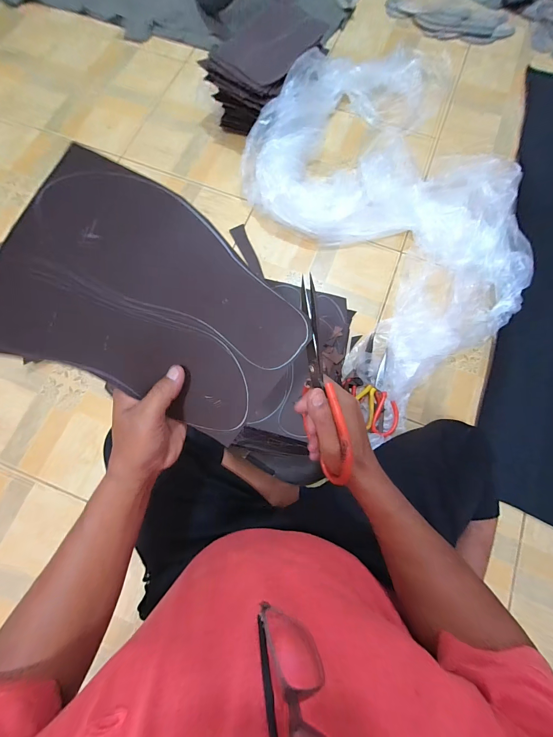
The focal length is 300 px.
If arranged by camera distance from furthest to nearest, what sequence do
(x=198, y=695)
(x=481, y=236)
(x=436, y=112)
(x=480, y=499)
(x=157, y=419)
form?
(x=436, y=112) → (x=481, y=236) → (x=480, y=499) → (x=157, y=419) → (x=198, y=695)

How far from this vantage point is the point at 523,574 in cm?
57.6

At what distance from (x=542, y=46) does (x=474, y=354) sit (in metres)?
1.130

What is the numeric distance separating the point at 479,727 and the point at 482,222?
84.6cm

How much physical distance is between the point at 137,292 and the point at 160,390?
0.091 metres

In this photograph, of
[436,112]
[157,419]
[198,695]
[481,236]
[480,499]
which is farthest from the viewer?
[436,112]

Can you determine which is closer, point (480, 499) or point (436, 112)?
point (480, 499)

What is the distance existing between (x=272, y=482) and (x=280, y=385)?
183 millimetres

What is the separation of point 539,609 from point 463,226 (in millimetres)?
798

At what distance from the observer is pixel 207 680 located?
0.191 metres

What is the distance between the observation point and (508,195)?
71.6cm

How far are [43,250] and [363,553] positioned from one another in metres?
0.526

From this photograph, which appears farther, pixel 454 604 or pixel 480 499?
pixel 480 499

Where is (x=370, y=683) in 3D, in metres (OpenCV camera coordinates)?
(0.061, 0.203, 0.196)

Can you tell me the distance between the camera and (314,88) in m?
0.808

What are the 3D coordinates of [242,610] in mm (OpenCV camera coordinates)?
(-28, 199, 250)

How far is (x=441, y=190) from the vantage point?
2.658 ft

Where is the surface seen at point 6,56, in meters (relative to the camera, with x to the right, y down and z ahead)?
(-0.807, -0.930, 0.907)

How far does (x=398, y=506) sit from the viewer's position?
31.9 centimetres

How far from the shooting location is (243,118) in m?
0.797

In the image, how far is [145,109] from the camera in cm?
87.5

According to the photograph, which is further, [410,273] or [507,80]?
[507,80]

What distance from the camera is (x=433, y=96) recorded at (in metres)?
0.921
